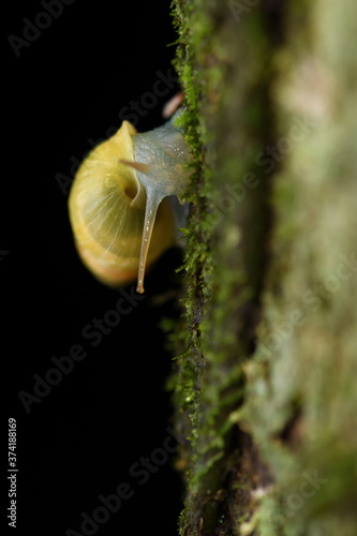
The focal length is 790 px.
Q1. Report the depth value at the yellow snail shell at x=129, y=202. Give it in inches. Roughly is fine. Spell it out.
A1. four inches

